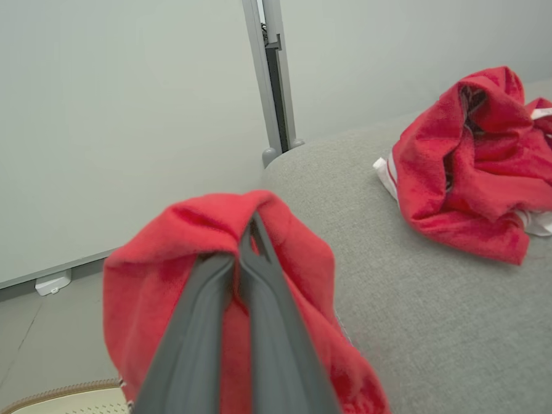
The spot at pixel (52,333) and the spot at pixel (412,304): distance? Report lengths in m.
0.835 meters
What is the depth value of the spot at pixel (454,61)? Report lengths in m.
0.797 meters
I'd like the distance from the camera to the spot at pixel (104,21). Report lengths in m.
0.536 meters
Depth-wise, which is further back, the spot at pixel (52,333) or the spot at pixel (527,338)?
the spot at pixel (52,333)
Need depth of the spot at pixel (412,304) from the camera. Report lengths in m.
0.234 meters
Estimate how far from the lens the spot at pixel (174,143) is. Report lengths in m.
0.702 meters
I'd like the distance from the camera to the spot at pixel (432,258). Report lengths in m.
0.259 meters
